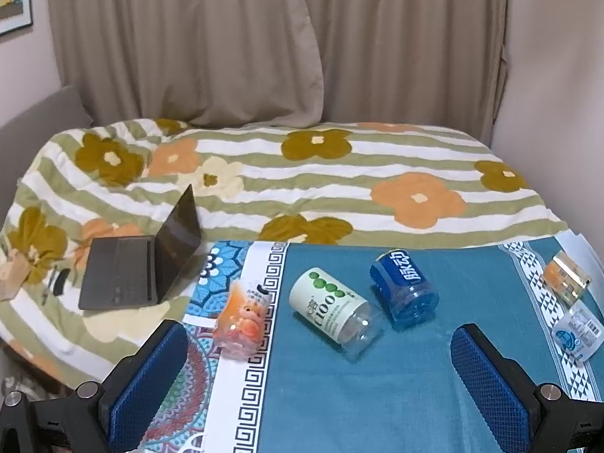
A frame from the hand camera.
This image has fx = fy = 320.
In terms of the image's left and right, which way does the open laptop at pixel x=144, y=258 go to reach the white-and-blue cup at pixel x=578, y=334?
Right
the move from the blue cup at pixel x=403, y=289 to the orange cartoon cup at pixel x=242, y=319 in camera left/right, up/down, forward/back? Report lengths in mm.
Left 191mm, down 29mm and back 31mm
To end up at the white-and-green cup at pixel x=333, y=311, should the white-and-blue cup at pixel x=578, y=334 be nudged left or right?
Left
does moving the open laptop at pixel x=144, y=258 to the white-and-blue cup at pixel x=578, y=334 mean bringing it closer to the camera or farther from the camera?
Closer
Is the gripper opening of 50mm too narrow to fit around the white-and-green cup at pixel x=333, y=311?
Yes
Is the open laptop at pixel x=144, y=258 located up or down from the white-and-blue cup at pixel x=578, y=334, as seen in the picture?
Up
